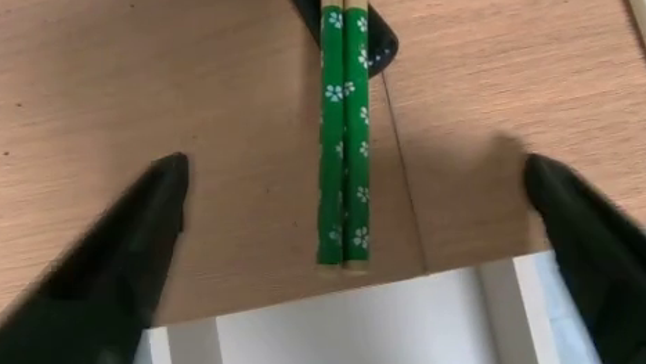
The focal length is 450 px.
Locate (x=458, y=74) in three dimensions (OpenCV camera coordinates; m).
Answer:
(0.044, -0.035, 0.145)

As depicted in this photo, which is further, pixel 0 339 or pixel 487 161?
pixel 487 161

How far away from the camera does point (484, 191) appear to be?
14.2cm

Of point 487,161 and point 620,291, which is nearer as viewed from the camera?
point 620,291

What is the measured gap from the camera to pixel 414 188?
14.5cm

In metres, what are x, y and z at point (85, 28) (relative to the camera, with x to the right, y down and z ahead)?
(-0.087, -0.056, 0.165)

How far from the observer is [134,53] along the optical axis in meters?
0.163

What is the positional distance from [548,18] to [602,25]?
1.7 centimetres

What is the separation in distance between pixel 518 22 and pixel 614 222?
79mm

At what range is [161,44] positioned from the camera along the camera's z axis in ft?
0.533

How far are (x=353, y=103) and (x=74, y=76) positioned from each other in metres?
0.109

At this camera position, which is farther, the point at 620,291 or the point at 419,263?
the point at 419,263

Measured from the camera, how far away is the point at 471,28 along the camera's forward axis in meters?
0.145

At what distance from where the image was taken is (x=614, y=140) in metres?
0.142

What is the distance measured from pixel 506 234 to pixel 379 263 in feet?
0.134

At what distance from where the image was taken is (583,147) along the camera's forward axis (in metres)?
0.142

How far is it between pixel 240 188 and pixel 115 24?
0.252 ft

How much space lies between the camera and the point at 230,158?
15.8 centimetres

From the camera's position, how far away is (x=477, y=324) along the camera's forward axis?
1.642 ft

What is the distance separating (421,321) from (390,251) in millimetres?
393

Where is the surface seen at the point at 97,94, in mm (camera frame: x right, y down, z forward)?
(-82, -32, 164)
